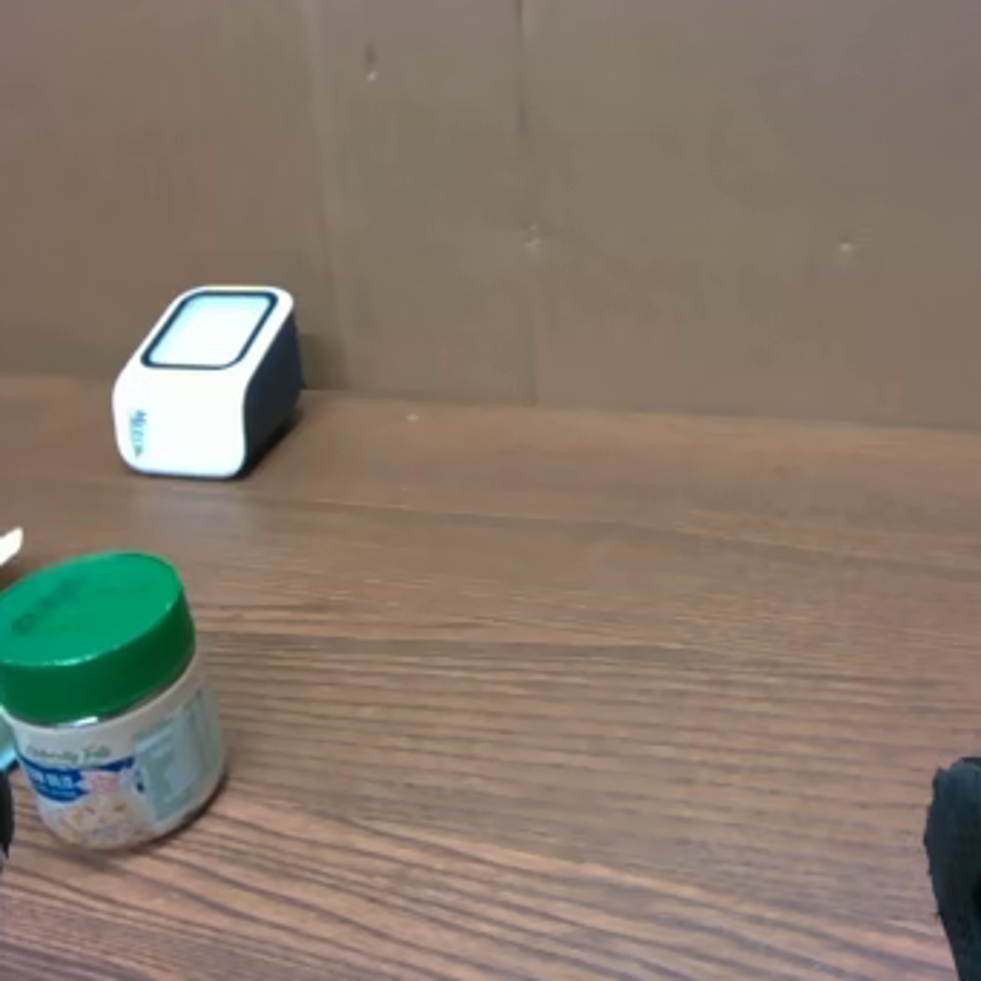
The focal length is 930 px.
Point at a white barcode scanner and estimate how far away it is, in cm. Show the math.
Location: (210, 382)
Edges: (116, 382), (299, 382)
Size in pixels = 299 - 116 = 183 px
Physical size ≈ 11.4 cm
Depth = focal length × physical size / size in pixels = 930 × 11.4 / 183 = 57.9 cm
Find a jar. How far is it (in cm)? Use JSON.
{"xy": [96, 666], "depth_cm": 28.8}
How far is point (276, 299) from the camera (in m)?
0.614
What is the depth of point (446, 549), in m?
0.487
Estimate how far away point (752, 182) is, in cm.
55.2
